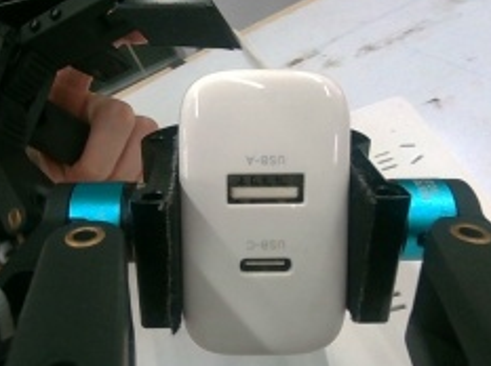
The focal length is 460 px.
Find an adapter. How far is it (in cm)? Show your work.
Position in the image: (262, 139)
Edges: (264, 70), (264, 352)
Span in pixels = 352 − 70 = 282 px
True span ≈ 5.8 cm
Depth = focal length × true span / span in pixels = 460 × 5.8 / 282 = 9.5 cm
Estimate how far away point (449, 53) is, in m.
0.360
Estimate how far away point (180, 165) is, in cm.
9.4
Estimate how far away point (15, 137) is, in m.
0.165
